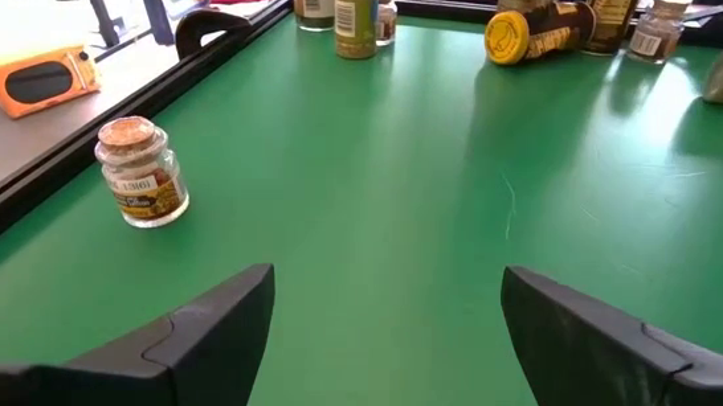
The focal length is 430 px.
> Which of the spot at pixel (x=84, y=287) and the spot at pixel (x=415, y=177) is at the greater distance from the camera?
The spot at pixel (x=415, y=177) is further away.
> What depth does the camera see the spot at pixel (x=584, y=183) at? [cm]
Roughly 30.2 centimeters.
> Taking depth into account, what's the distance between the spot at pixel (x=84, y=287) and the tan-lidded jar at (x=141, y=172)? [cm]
Roughly 6.9 centimeters in a straight line.
